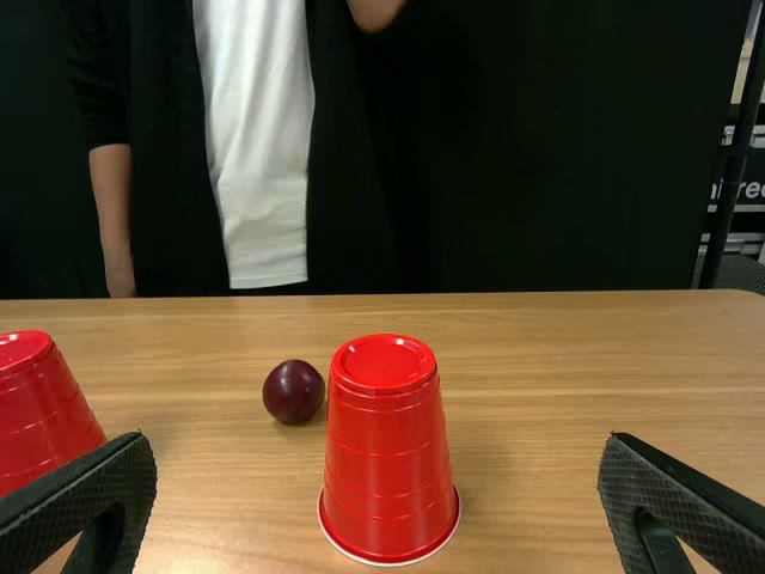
Query: Going from the dark purple ball located at (293, 388) to the red plastic cup located at (389, 501), what are the camera-frame left/right, up/down and forward/back distances?
Result: 7.4 cm right, 4.1 cm down, 11.2 cm back
Query: Is the dark purple ball narrow enough for gripper fingers that max out at 10 cm? Yes or no?
Result: yes
